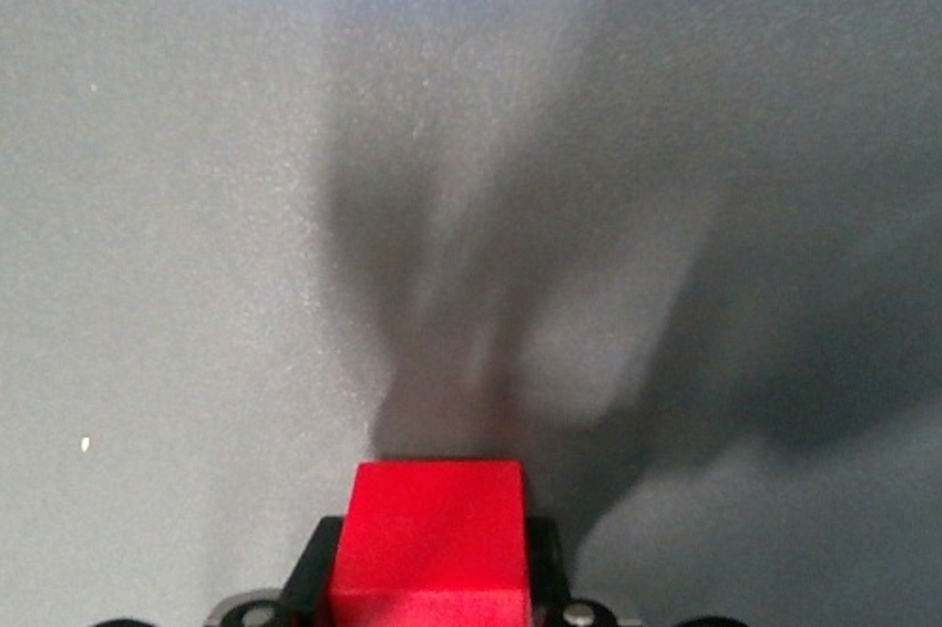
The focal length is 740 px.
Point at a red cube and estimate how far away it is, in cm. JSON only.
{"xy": [429, 582], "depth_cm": 12.8}
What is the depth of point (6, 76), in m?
0.134
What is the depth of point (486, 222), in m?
0.133
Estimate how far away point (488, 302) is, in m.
0.141
